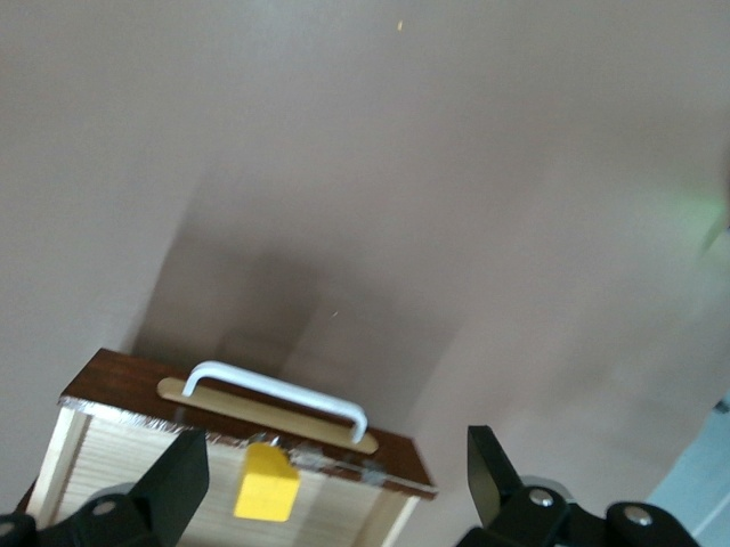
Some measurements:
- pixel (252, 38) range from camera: 41.4 cm.
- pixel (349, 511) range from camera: 47.9 cm.
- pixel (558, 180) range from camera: 51.4 cm.
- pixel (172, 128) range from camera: 43.0 cm.
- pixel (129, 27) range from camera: 39.6 cm.
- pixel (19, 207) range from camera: 43.4 cm.
